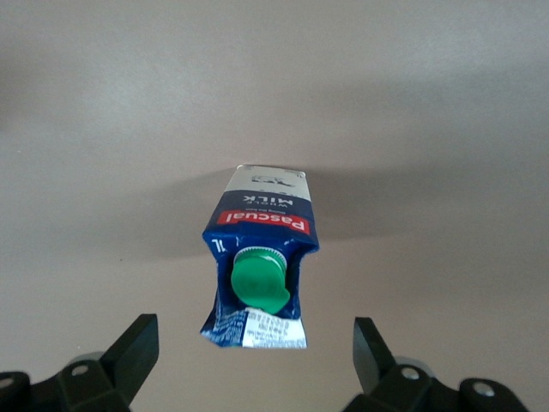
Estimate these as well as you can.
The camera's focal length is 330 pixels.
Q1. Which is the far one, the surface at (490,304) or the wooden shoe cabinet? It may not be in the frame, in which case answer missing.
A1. missing

Q2. depth of the surface at (474,308)
Give it in meters. Leave out the unit.
A2. 0.420

Q3. Of the two, the surface at (284,346) and the surface at (64,337), which one is farther back?
A3. surface at (64,337)

